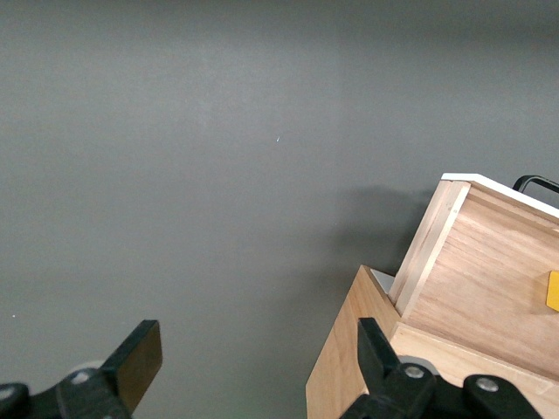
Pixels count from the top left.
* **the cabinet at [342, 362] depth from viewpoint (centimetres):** 49.0
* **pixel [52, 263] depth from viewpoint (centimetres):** 59.6
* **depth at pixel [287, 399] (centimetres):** 63.4
